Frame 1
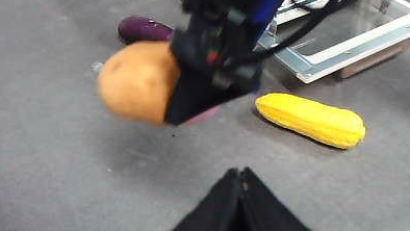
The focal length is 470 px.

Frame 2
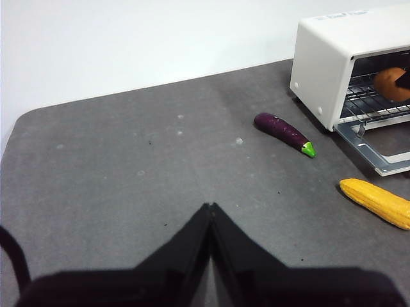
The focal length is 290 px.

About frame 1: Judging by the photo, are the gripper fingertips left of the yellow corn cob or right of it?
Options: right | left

left

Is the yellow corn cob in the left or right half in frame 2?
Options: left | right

right

